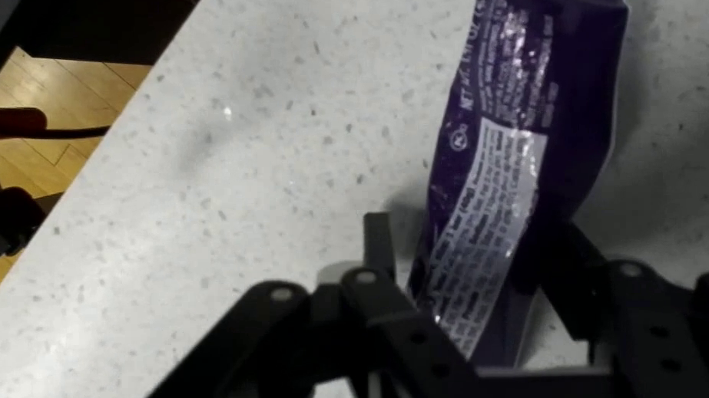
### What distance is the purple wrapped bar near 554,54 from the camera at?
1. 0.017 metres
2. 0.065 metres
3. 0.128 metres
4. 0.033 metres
3.

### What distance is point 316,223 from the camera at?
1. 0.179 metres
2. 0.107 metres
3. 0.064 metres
1.

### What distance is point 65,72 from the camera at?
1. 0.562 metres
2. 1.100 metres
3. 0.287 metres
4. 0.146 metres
2.

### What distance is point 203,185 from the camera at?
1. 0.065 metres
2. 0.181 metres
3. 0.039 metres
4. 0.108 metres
2.

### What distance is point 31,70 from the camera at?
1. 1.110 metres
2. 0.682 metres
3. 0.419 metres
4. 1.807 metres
1.

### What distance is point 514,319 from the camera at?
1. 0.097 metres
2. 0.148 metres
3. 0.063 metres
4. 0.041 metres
2.

